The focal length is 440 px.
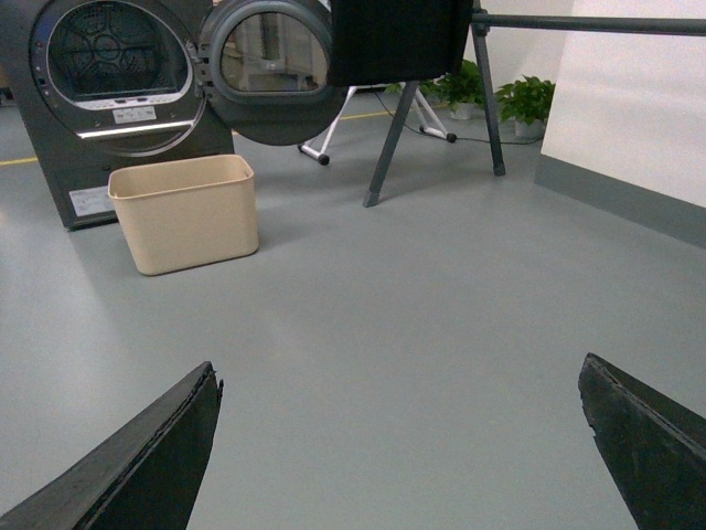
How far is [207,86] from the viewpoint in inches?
50.59

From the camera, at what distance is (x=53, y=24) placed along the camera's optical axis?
1121 mm

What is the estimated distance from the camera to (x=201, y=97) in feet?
4.400

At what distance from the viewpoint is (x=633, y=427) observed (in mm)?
82

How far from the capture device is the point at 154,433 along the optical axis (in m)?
0.075

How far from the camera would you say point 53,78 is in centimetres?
117.3

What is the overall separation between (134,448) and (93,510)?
0.012 metres

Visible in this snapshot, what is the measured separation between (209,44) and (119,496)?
1.414 metres

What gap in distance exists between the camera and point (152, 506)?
0.073 meters

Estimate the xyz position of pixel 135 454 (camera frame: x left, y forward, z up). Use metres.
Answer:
(0.035, 0.070, -0.030)

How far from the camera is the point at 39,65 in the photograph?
114.0cm

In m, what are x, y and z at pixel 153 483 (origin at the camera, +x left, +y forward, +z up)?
(0.033, 0.073, -0.036)

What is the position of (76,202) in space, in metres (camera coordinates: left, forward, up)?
(0.840, 1.322, 0.206)

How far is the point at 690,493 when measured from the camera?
0.234 feet
